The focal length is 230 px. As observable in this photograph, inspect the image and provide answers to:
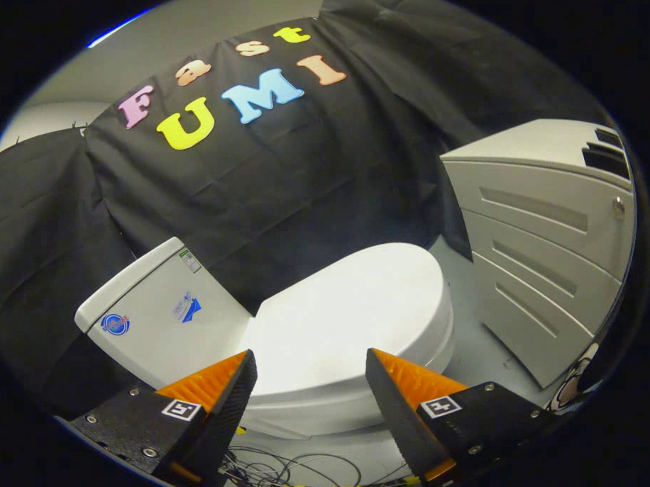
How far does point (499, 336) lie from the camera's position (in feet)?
1.433

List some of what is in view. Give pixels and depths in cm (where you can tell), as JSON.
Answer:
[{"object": "pale grey cabinet", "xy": [546, 241]}, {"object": "white tank", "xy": [167, 315], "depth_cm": 31.3}]

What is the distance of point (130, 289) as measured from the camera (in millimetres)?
272

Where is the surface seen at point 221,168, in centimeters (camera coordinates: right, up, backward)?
(-46.8, 40.3, -94.0)

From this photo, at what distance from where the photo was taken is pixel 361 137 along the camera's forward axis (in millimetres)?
951

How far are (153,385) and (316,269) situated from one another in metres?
0.884

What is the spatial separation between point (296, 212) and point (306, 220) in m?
0.058

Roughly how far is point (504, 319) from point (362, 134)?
0.979 metres

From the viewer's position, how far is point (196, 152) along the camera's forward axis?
0.922 meters

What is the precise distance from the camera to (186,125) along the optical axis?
897mm

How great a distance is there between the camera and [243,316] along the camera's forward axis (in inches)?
19.41

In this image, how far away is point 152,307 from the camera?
0.295 metres

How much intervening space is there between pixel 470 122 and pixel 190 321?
3.711ft

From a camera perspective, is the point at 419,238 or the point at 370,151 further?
the point at 419,238

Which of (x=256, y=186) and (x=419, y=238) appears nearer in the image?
(x=256, y=186)

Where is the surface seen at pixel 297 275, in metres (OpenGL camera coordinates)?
(-0.126, -0.169, -1.061)

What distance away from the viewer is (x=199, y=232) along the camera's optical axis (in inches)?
38.33
